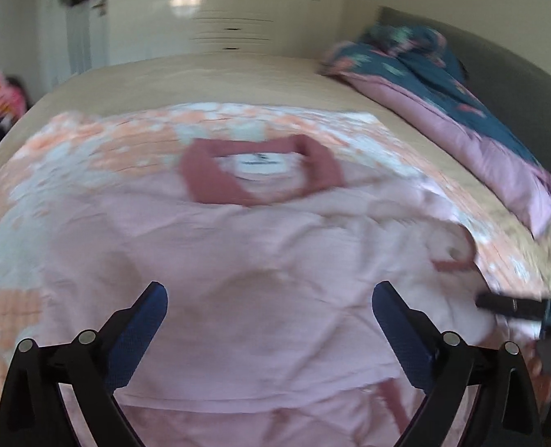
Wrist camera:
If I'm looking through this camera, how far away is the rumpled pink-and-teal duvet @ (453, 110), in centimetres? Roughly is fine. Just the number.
67
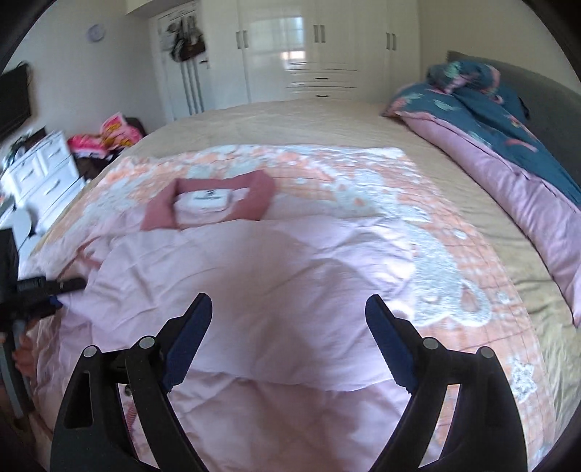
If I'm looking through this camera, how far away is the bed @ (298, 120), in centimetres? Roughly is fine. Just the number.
86
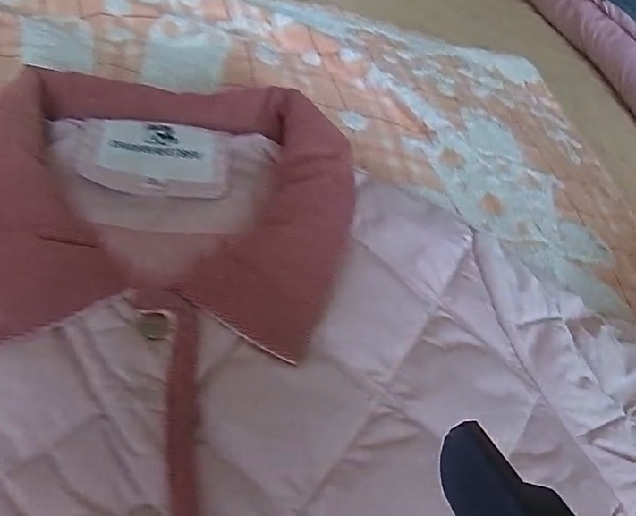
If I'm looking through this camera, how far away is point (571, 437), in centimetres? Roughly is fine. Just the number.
27
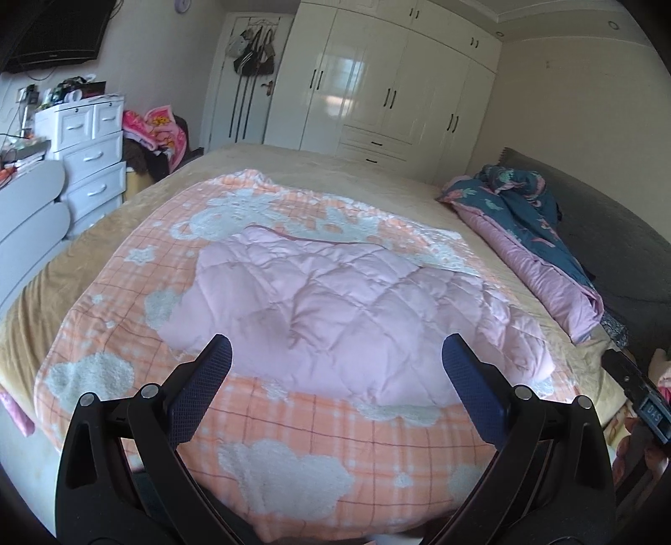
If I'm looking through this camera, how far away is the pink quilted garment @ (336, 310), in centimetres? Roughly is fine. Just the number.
28
